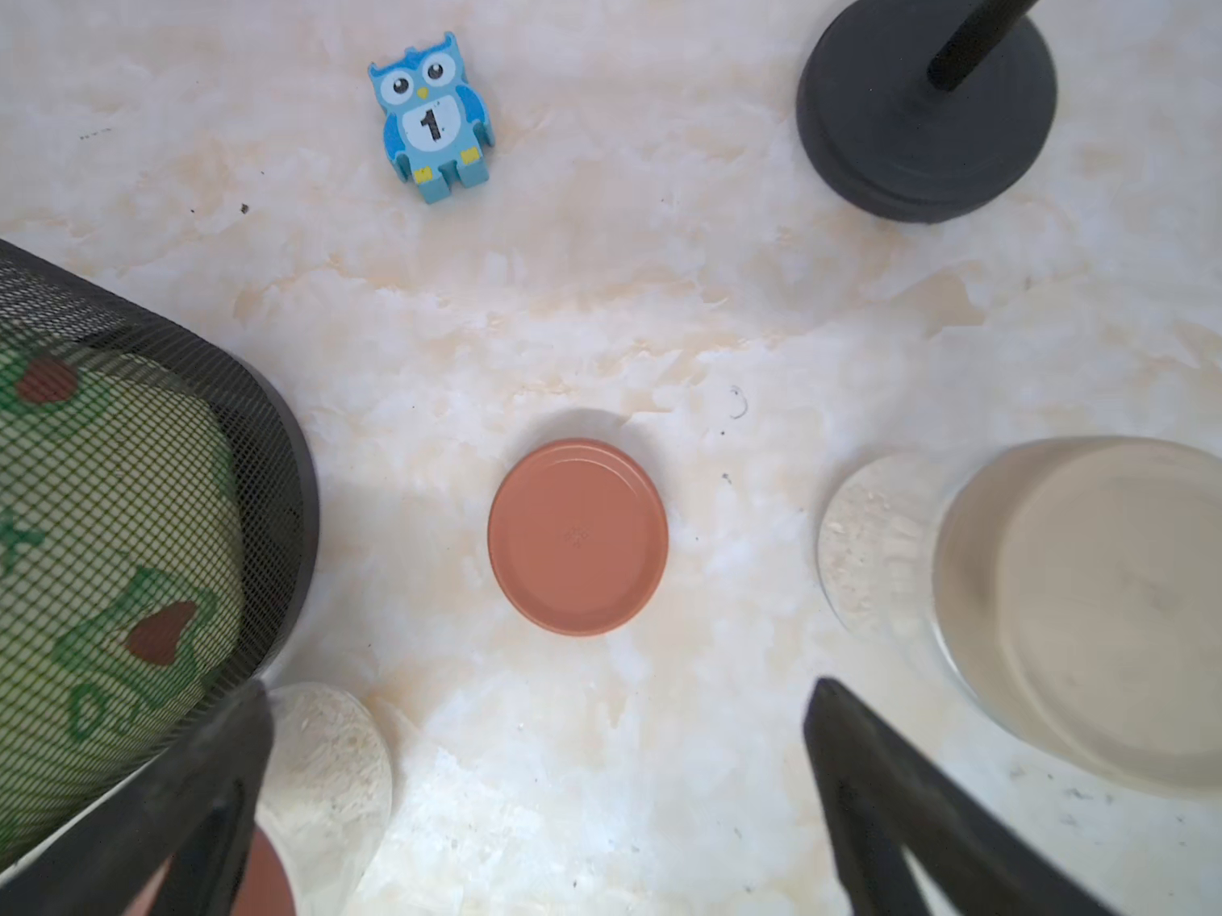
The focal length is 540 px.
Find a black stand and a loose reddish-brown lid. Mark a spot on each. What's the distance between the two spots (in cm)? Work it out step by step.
Black stand: pixel (925, 100), depth ≈ 25.4 cm
Loose reddish-brown lid: pixel (577, 535), depth ≈ 23.9 cm
Difference across the image ≈ 24.9 cm
Depth difference = 25.4 - 23.9 = 1.5 cm
Distance = sqrt(difference across the image^2 + depth difference^2) = sqrt(24.9^2 + 1.5^2) = 24.9 cm
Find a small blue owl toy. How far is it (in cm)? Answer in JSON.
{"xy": [439, 120], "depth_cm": 26.6}
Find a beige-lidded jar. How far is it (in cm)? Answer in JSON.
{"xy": [1138, 611], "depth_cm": 13.2}
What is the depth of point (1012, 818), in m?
0.229
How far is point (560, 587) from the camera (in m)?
0.238
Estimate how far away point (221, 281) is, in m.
0.286
